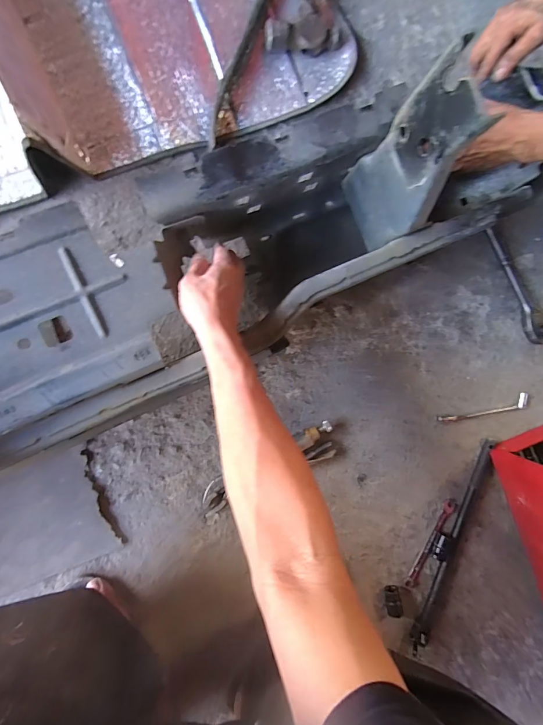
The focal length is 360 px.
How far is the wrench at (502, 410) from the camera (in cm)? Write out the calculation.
Edges: (439, 422), (529, 396)
Actual size parallel to the image plane ≈ 16.0 cm
Size in the image = √((529 - 439)² + (422 - 396)²) = 94 px
Distance = focal length · actual size / size in the image = 360 · 16.0 / 94 = 61.3 cm
